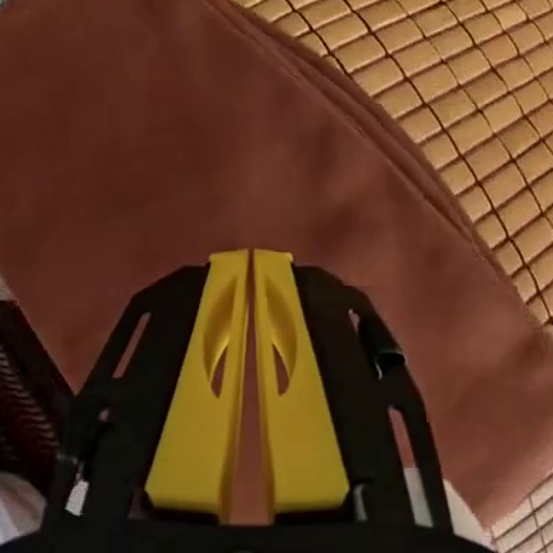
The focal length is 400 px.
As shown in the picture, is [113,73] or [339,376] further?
[113,73]

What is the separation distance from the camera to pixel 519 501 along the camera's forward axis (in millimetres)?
225

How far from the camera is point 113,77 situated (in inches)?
7.84

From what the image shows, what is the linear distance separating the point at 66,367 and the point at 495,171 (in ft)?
0.974

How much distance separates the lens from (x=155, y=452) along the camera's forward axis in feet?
0.214

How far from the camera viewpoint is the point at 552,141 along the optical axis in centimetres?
24.5

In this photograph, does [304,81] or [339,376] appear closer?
[339,376]

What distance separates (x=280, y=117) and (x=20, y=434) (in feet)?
1.399

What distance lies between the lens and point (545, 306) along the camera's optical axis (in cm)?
23.8

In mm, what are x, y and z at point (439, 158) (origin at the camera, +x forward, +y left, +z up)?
(241, -107, 75)

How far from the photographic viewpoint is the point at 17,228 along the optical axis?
20.1cm

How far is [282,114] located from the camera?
0.207 meters

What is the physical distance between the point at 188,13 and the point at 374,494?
9.53 inches

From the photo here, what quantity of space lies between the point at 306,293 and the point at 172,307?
0.033m

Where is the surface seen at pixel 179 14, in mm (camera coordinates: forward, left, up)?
(197, 54, 151)

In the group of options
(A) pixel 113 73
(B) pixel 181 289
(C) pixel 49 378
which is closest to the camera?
(B) pixel 181 289

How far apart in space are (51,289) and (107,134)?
9.3cm

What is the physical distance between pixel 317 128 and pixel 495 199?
0.430ft

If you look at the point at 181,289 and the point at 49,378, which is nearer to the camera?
the point at 181,289

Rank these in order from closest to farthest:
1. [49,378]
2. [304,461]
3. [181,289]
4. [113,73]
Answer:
[304,461] < [181,289] < [113,73] < [49,378]

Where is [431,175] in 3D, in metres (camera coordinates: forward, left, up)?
(0.234, -0.097, 0.062)

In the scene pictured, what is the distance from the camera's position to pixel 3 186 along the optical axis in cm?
19.9

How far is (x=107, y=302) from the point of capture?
20.6 cm
